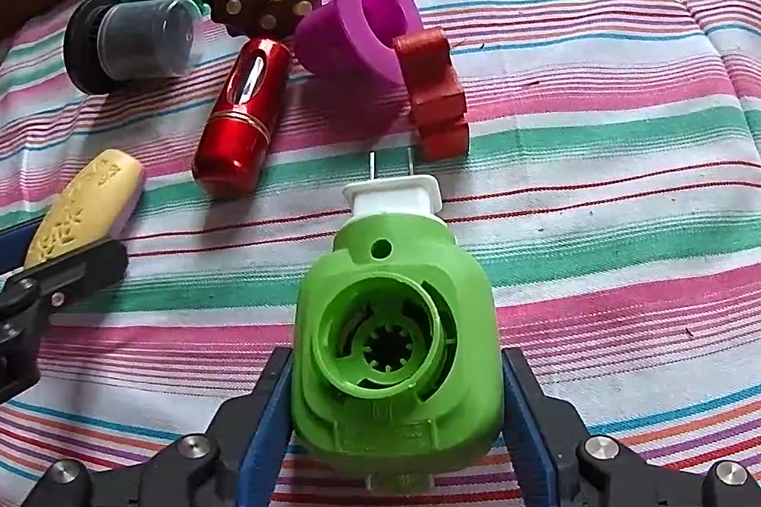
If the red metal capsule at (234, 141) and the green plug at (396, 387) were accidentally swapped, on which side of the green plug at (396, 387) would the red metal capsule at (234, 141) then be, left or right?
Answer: Right.
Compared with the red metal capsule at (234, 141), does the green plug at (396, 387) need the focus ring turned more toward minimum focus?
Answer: Yes.
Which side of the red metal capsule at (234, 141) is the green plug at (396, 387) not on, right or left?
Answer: Left.
